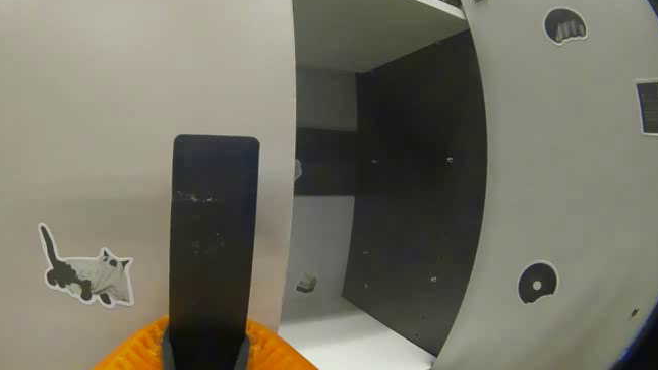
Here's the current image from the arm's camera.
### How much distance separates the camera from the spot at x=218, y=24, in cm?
15.4 cm

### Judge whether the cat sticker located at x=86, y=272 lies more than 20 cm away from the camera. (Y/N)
N

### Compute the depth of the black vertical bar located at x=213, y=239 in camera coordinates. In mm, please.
119 mm

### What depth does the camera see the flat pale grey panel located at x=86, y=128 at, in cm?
12.7 cm

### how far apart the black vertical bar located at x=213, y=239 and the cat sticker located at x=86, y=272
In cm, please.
8.5 cm

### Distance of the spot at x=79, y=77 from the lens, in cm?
12.2 cm

